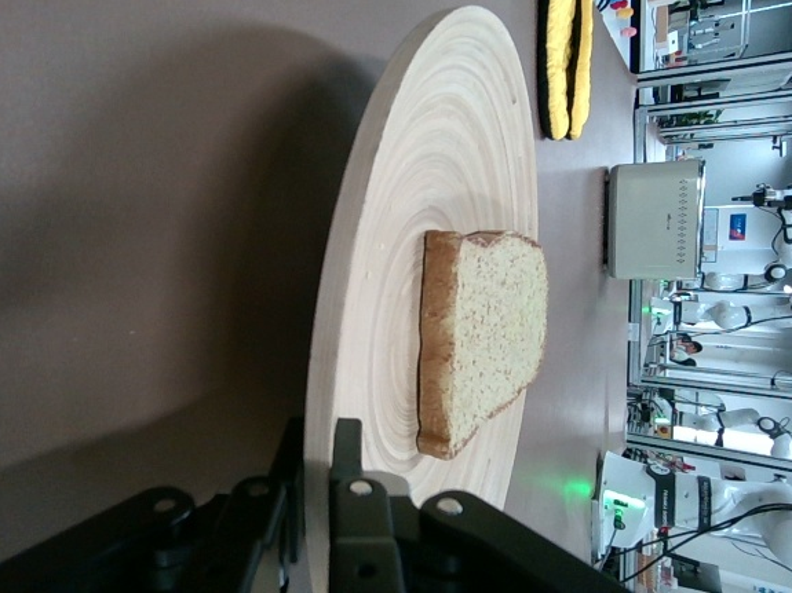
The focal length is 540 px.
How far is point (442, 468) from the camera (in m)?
0.294
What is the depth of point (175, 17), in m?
0.168
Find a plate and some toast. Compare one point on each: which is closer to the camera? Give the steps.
Plate: pixel (446, 139), depth ≈ 25.3 cm
Toast: pixel (489, 332), depth ≈ 29.0 cm
Compare the depths: 25.3 < 29.0
Closer: plate
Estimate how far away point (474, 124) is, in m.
0.272
